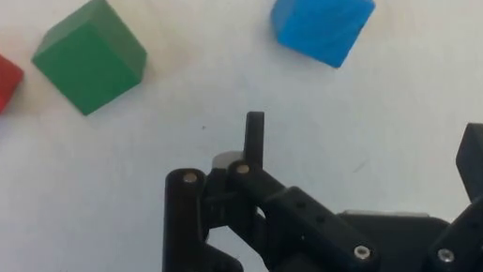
### Determine the physical width of the green cube at (89, 54).
I'd put it at 66 millimeters.

### Give me the range from the camera to the blue cube at (322, 15).
Estimated at 366 millimeters.

